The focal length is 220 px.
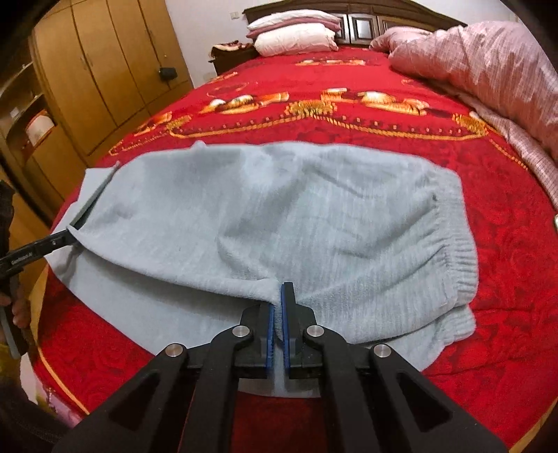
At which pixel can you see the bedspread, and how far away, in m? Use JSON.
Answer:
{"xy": [348, 115], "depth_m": 0.256}

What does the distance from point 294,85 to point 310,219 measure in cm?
41.4

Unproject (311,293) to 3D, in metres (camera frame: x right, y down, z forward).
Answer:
(0.018, 0.033, 0.115)

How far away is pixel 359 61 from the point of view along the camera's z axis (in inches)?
24.50

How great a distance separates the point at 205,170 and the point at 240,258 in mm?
105

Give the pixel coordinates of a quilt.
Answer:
[488, 63]

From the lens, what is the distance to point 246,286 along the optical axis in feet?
0.392

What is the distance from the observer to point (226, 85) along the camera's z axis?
0.605m

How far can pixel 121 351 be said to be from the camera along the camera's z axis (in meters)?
0.118

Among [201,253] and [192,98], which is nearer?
[201,253]

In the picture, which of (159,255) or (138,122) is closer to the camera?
(159,255)

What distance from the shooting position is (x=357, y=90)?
32.9 centimetres

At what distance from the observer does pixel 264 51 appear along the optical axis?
103.1 centimetres

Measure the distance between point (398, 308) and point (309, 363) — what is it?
0.063 metres

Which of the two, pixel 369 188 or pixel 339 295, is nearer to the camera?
pixel 339 295

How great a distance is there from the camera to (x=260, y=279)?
0.418 ft

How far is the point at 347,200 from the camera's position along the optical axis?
144 millimetres

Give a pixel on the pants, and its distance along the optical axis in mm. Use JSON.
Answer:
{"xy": [279, 216], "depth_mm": 147}

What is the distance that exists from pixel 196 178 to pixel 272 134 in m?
0.117

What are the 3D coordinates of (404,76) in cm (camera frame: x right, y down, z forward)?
(38.2, -48.5, 43.9)
